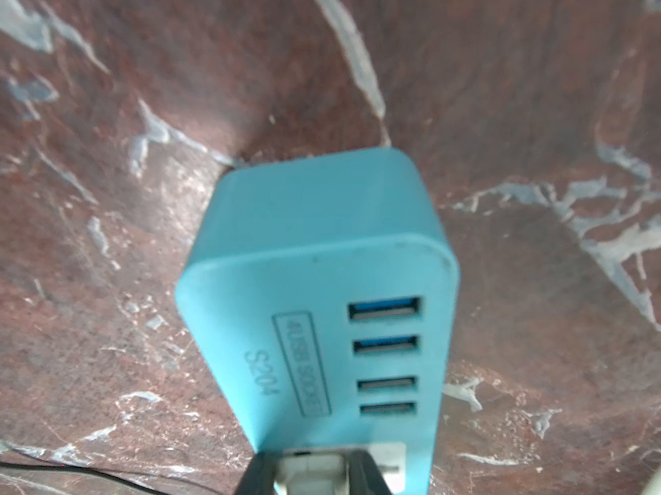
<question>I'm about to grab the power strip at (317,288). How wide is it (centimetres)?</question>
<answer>about 5.1 cm</answer>
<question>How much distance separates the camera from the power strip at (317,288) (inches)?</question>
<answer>about 2.3 in</answer>
